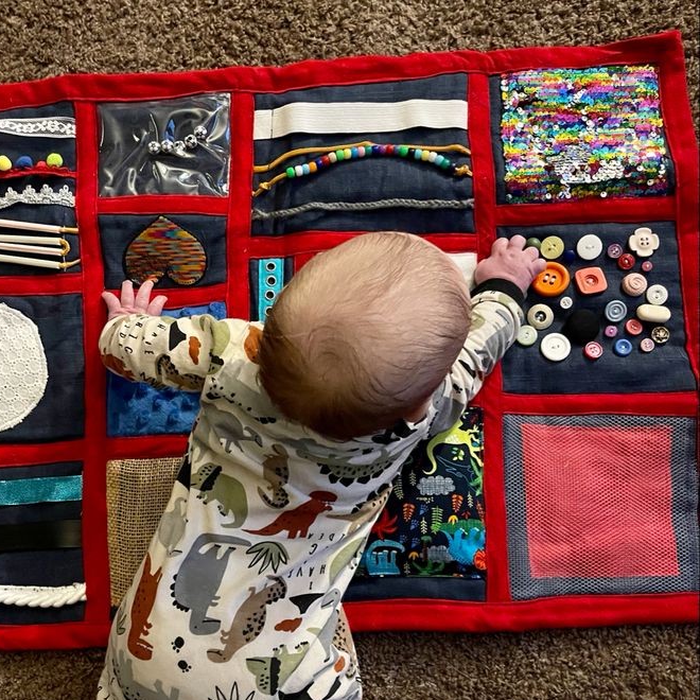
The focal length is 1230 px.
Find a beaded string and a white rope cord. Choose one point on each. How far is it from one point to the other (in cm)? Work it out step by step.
Beaded string: pixel (361, 154), depth ≈ 99.5 cm
White rope cord: pixel (363, 206), depth ≈ 99.6 cm
Offset in the image plane ≈ 4.2 cm
Depth offset = 99.6 - 99.5 = 0.1 cm
Total distance = √(offset in the image plane² + depth offset²) = √(4.2² + 0.1²) = 4.2 cm
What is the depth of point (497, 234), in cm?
99.8
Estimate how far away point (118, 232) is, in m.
1.00
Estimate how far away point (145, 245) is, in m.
1.00
